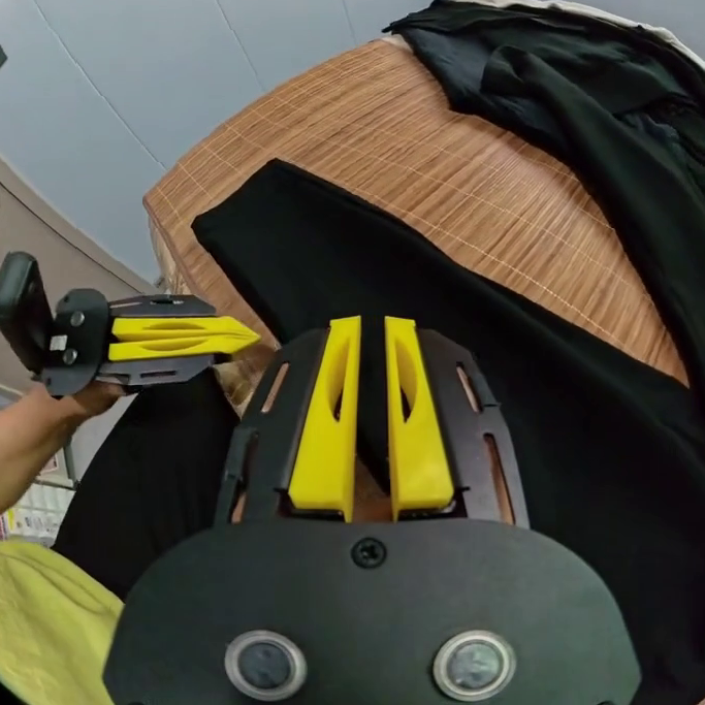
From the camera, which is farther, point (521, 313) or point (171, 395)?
point (171, 395)

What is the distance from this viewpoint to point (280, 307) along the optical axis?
0.971 feet

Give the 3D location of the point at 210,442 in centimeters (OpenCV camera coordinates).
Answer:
(-15.6, 9.8, 28.6)

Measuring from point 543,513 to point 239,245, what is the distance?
0.43 meters

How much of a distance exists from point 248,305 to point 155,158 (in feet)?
3.71

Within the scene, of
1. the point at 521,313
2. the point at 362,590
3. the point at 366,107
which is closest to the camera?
the point at 362,590

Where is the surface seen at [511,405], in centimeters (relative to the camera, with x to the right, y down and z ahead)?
(12.3, 4.3, 20.0)

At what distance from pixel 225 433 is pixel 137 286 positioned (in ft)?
4.42

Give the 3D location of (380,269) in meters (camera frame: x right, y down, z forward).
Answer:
(0.027, -0.081, 0.272)

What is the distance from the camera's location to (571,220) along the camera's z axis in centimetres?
23.9

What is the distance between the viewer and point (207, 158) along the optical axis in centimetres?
47.7

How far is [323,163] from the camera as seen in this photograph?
380 millimetres

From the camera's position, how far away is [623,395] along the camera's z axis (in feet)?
0.53

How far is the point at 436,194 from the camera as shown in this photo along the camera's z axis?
0.30 metres

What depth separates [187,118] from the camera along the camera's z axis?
813 millimetres

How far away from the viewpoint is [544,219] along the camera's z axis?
249mm

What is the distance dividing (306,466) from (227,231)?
1.300 ft

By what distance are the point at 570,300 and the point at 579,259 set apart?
0.178 feet

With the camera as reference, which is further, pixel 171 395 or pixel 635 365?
pixel 171 395

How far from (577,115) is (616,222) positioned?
167mm

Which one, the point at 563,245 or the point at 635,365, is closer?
the point at 635,365

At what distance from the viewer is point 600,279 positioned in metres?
0.21

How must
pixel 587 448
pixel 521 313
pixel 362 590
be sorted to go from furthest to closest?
pixel 521 313, pixel 587 448, pixel 362 590
